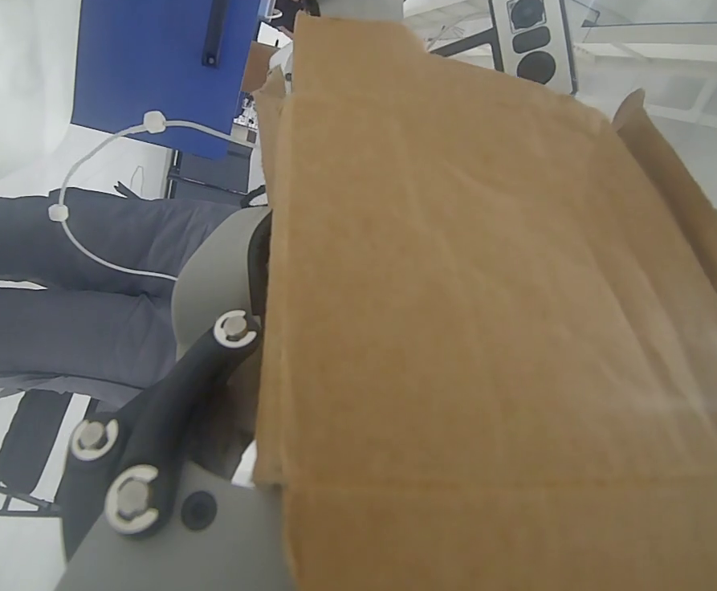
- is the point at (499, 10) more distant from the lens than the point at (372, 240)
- yes
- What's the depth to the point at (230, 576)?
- 54 millimetres
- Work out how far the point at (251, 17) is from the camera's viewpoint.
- 477 millimetres
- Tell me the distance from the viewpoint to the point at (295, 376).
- 62 millimetres
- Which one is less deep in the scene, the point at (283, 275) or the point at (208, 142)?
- the point at (283, 275)
